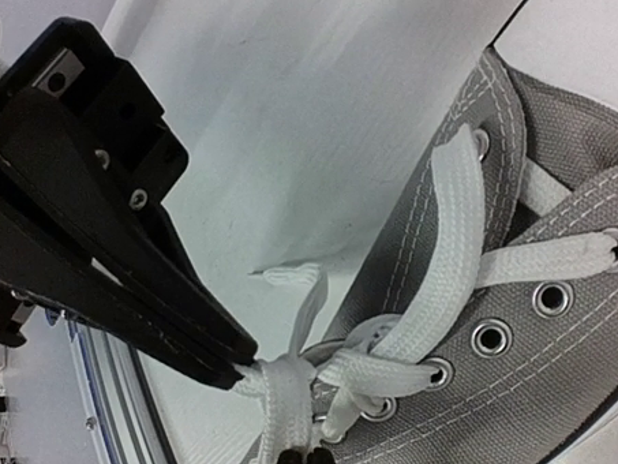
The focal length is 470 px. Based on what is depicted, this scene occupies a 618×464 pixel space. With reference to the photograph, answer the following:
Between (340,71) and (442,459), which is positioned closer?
(442,459)

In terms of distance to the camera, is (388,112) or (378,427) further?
(388,112)

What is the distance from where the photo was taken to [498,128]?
0.103 metres

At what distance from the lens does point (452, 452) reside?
10.3 cm

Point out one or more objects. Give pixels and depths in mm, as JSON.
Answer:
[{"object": "half-formed knot", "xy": [287, 400], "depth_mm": 97}]

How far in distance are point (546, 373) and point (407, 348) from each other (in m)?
0.033

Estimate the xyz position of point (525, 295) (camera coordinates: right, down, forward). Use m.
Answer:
(0.047, 0.014, 0.093)

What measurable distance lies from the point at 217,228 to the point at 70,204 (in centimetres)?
16.5

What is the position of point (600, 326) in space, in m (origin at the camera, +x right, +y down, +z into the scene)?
(0.063, 0.020, 0.086)

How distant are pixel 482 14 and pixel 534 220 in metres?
0.100

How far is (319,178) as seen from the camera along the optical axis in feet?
0.685

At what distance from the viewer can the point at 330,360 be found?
10.7 centimetres

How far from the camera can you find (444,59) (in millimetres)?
169

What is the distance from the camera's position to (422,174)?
0.125 meters

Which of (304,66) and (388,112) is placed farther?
(304,66)

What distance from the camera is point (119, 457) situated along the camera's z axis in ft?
0.975

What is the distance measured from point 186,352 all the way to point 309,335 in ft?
0.348

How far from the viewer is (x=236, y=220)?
249 millimetres
